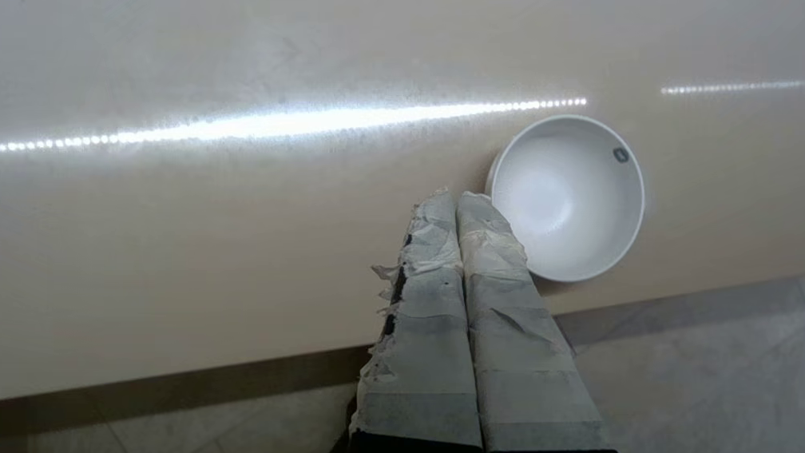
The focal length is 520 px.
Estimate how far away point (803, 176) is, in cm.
47.4
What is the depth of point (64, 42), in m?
0.355
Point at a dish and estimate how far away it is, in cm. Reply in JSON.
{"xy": [566, 195], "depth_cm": 40.8}
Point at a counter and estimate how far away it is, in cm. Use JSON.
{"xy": [138, 228], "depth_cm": 36.7}
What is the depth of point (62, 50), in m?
0.354
